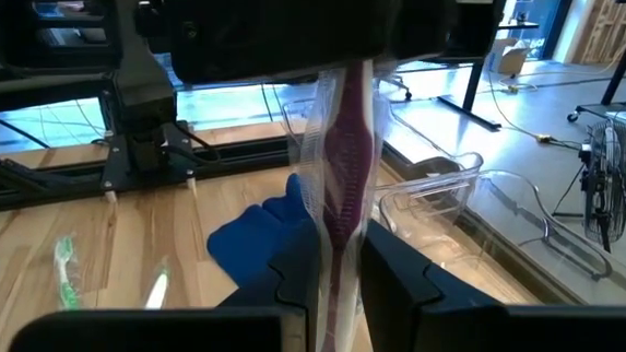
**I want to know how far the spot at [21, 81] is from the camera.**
The camera is 27.7in from the spot at [21, 81].

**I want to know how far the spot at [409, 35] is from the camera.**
The camera is 2.6in from the spot at [409, 35].

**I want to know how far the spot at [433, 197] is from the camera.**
The camera is 14.5in from the spot at [433, 197].

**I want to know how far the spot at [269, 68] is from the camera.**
The camera is 3.1in from the spot at [269, 68].

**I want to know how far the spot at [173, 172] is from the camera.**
The camera is 19.9in from the spot at [173, 172].

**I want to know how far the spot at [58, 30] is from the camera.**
The camera is 4.5in from the spot at [58, 30].

